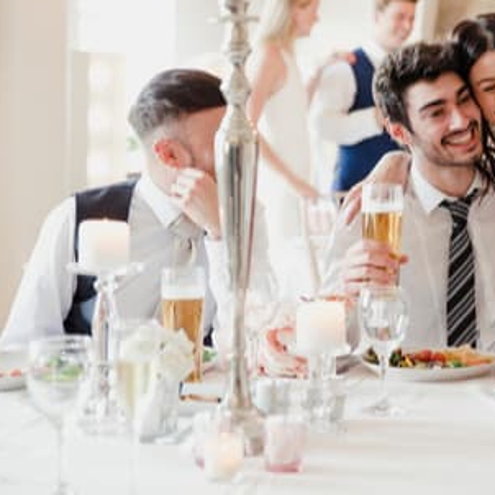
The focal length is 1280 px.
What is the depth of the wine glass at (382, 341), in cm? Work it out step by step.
Edges: (383, 285), (383, 415)
Real span ~ 19.9 cm
Apparent span = 415 - 285 = 130 px
Depth = focal length * real span / apparent span = 1280 * 19.9 / 130 = 195.9 cm
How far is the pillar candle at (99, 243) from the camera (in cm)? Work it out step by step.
Edges: (98, 219), (98, 275)
Real span ~ 8.8 cm
Apparent span = 275 - 219 = 56 px
Depth = focal length * real span / apparent span = 1280 * 8.8 / 56 = 201.1 cm
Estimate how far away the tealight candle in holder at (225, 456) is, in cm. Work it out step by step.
Edges: (223, 431), (223, 481)
Real span ~ 6.3 cm
Apparent span = 481 - 431 = 50 px
Depth = focal length * real span / apparent span = 1280 * 6.3 / 50 = 161.3 cm
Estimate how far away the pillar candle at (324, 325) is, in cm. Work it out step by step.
Edges: (320, 299), (320, 355)
Real span ~ 8.2 cm
Apparent span = 355 - 299 = 56 px
Depth = focal length * real span / apparent span = 1280 * 8.2 / 56 = 187.4 cm
